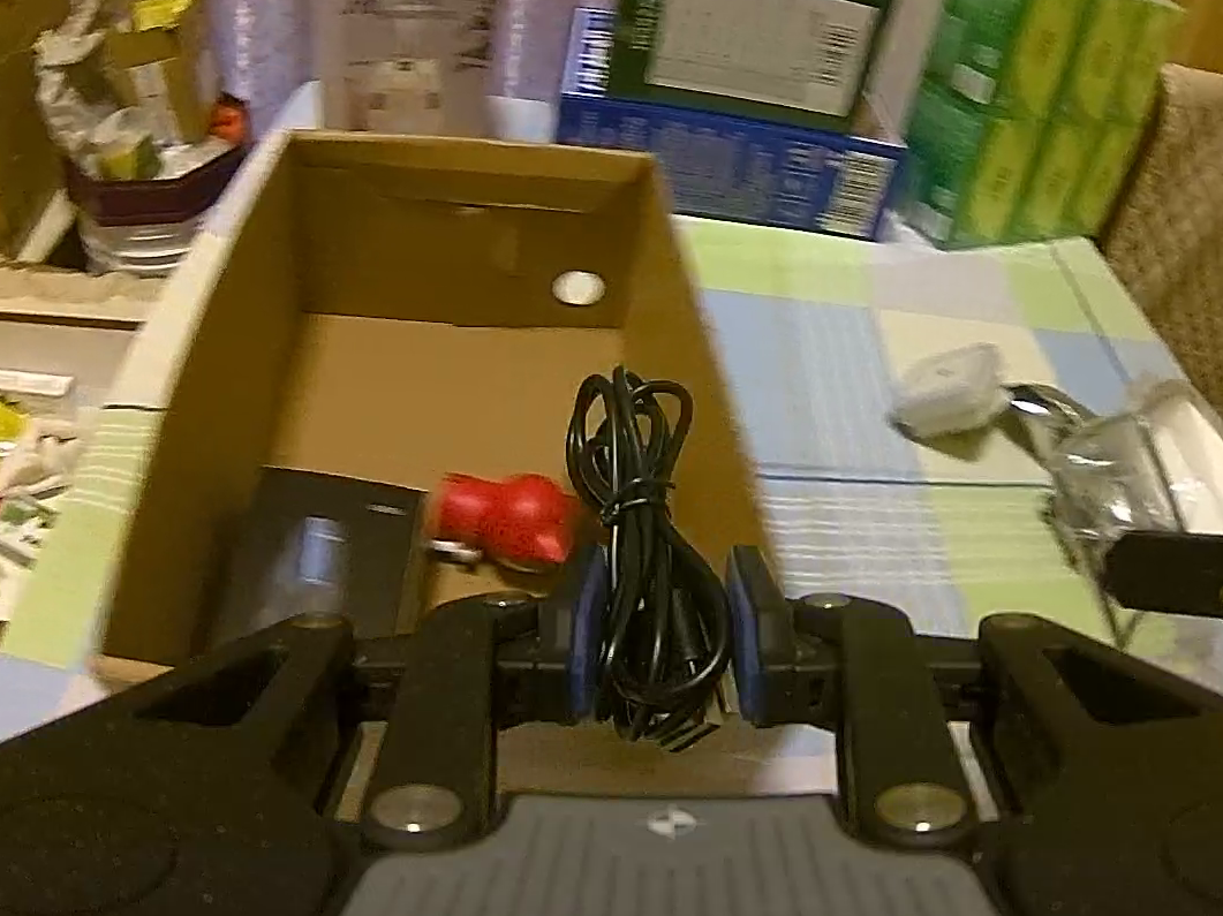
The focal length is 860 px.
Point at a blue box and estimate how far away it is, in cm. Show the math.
Position in the image: (727, 166)
Opposite edges: (565, 77), (882, 220)
Span in the image = sqrt((882 - 565)^2 + (220 - 77)^2) = 348 px
Real span ≈ 28.4 cm
Distance = focal length * real span / span in the image = 860 * 28.4 / 348 = 70.2 cm
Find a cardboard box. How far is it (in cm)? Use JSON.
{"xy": [16, 343], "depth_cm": 68.2}
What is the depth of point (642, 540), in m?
0.143
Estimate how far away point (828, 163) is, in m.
0.664
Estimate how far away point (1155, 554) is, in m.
0.170
